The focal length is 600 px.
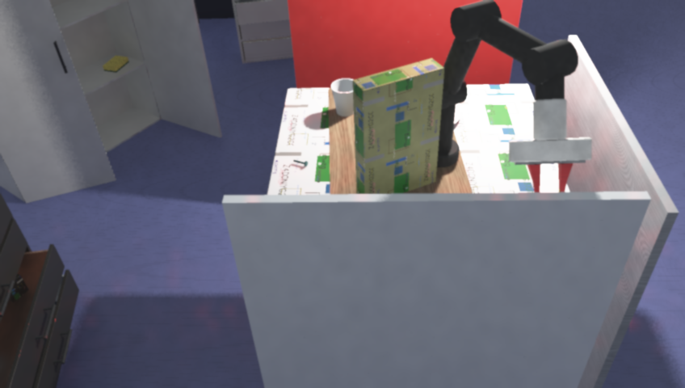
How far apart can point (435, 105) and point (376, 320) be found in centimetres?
47.3

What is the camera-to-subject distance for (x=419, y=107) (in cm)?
127.0

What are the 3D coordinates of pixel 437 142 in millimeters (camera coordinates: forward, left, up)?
(1357, -215, 116)

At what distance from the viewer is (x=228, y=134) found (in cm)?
292.4

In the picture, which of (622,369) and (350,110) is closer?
(350,110)

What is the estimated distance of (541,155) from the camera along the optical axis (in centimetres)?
114.3

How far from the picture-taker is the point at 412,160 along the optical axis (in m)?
1.355

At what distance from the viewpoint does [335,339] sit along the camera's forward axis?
129.2 centimetres

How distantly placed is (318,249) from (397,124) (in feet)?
1.110

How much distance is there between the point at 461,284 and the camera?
1162 mm

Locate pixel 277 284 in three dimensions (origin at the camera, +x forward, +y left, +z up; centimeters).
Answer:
(118.1, 12.8, -17.9)

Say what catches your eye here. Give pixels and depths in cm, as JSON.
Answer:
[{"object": "cup", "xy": [343, 96], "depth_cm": 161.1}, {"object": "box", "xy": [397, 128], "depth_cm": 127.7}]

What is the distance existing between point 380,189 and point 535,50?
1.490ft

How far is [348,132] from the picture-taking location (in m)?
1.603

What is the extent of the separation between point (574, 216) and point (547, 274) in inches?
5.97

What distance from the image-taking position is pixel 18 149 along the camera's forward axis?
2.428m

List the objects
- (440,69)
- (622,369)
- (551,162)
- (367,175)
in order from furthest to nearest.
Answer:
(622,369)
(367,175)
(440,69)
(551,162)

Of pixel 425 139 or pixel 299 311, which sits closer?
pixel 299 311
